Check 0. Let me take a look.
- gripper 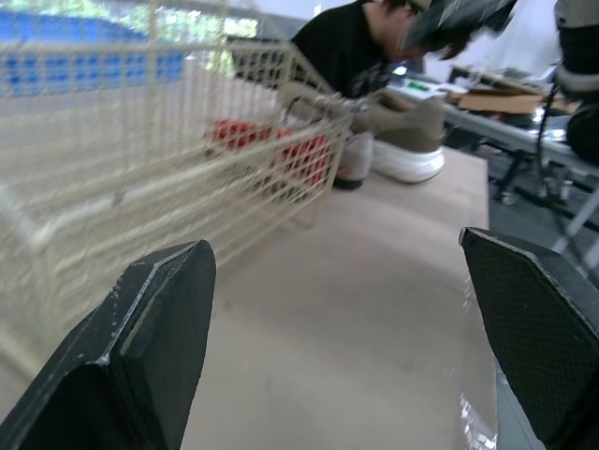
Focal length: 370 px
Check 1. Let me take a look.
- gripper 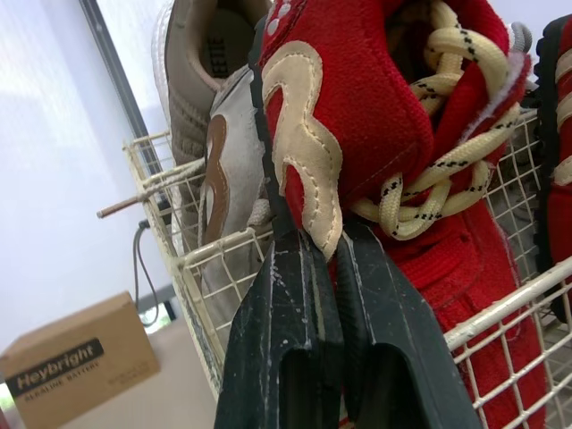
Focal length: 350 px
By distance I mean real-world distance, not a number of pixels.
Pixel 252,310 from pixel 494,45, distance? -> approx. 0.073 m
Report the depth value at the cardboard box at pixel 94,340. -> approx. 0.375 m
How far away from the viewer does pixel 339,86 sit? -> approx. 0.076 m
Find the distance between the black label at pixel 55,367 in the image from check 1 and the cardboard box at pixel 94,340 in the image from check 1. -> approx. 0.043 m
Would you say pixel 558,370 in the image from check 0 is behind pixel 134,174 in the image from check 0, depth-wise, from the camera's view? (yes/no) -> no
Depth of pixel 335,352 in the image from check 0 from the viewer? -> approx. 0.210 m
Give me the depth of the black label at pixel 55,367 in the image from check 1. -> approx. 0.360 m
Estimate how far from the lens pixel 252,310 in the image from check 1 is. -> approx. 0.064 m
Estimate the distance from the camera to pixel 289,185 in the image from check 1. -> approx. 0.087 m
